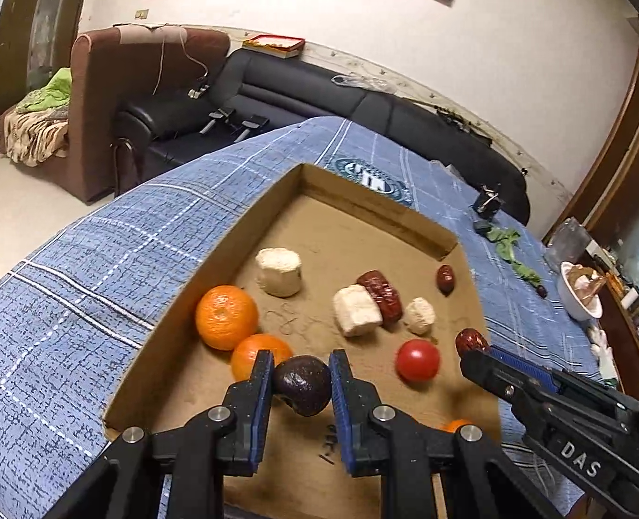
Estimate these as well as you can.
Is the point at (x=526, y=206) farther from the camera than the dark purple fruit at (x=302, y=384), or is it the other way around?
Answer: point at (x=526, y=206)
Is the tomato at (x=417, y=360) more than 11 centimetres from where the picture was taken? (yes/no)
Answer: Yes.
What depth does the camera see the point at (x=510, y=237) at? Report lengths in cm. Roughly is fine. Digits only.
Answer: 53
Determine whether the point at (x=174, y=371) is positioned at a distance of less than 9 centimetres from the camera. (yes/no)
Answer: No.
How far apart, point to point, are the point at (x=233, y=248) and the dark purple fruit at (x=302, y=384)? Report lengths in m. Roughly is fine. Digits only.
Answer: 0.11
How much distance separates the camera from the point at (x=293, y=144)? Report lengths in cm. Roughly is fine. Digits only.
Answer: 43
